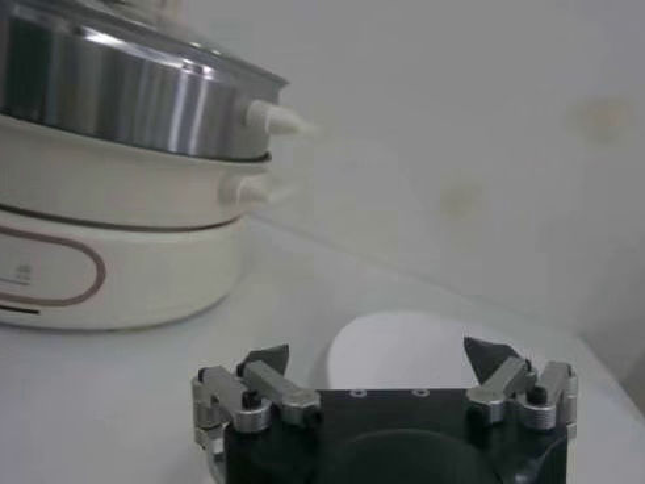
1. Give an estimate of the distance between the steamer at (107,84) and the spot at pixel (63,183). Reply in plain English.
Approximately 69 millimeters.
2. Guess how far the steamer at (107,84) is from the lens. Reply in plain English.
Maybe 273 millimeters.
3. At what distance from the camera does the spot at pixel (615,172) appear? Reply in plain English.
Depth: 606 millimeters.
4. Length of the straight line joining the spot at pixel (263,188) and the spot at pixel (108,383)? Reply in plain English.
Somewhere around 182 millimeters.
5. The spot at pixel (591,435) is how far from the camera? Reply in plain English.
Roughly 388 millimeters from the viewpoint.
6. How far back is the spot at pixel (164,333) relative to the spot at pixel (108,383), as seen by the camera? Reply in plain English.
The spot at pixel (164,333) is farther by 70 millimeters.
